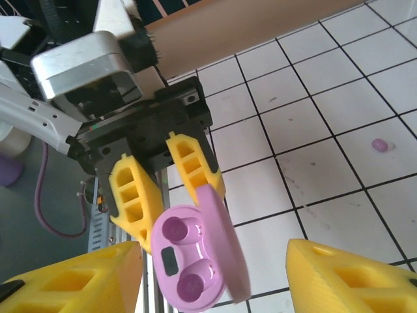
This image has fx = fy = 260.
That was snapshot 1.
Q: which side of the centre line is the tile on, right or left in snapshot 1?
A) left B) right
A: B) right
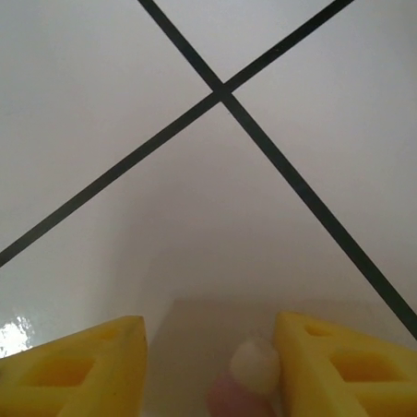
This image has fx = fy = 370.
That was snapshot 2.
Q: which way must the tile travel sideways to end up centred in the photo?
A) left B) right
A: B) right
